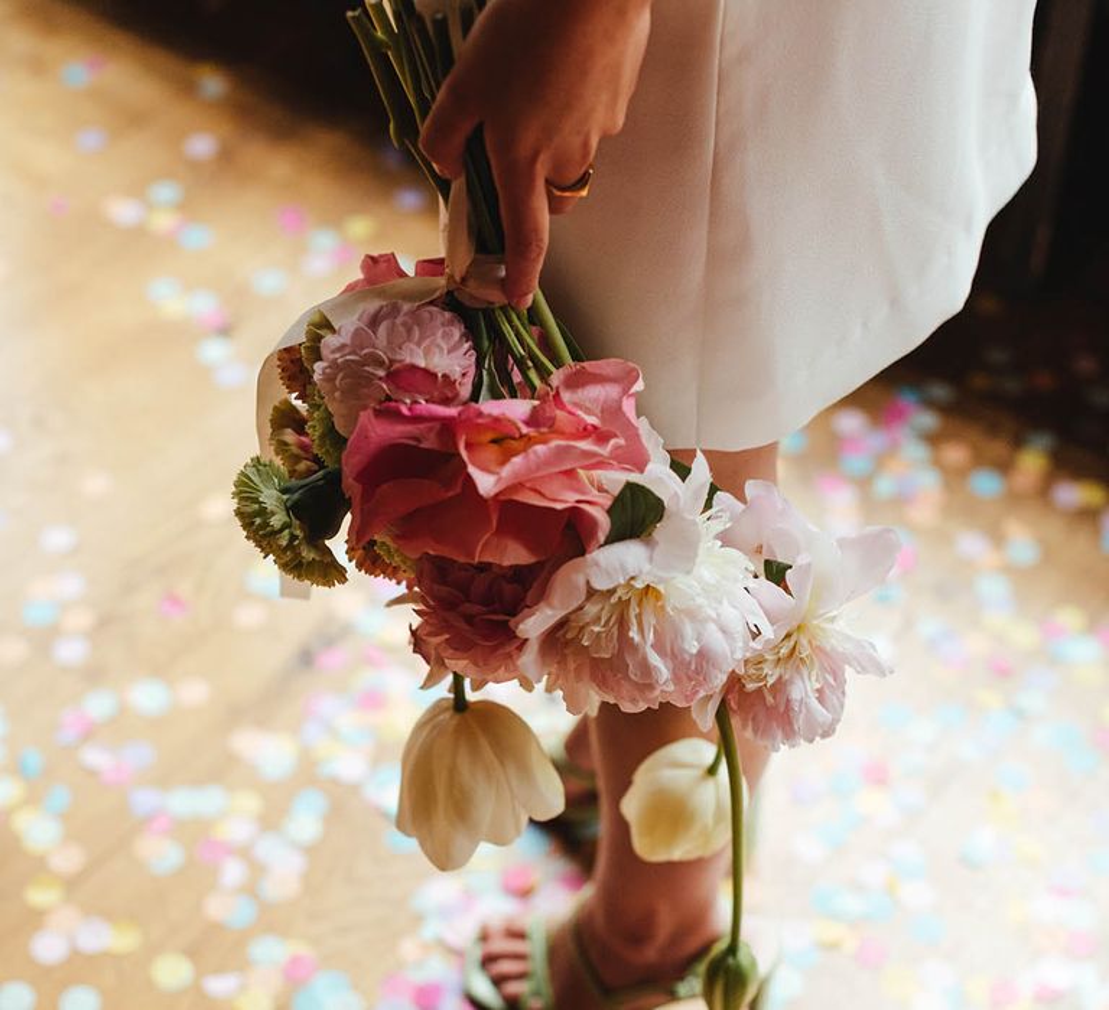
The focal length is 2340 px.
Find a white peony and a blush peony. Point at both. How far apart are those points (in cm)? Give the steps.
White peony: pixel (647, 608), depth ≈ 98.8 cm
Blush peony: pixel (803, 619), depth ≈ 102.1 cm
Offset in the image plane ≈ 7.0 cm
Depth offset = 102.1 - 98.8 = 3.3 cm
Distance = √(offset in the image plane² + depth offset²) = √(7.0² + 3.3²) = 7.7 cm
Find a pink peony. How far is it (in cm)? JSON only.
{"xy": [496, 469], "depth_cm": 96.6}
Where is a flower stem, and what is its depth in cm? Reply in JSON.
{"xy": [737, 817], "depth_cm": 105.4}
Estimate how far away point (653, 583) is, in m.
0.988
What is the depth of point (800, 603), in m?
1.011
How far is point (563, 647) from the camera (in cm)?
100.7
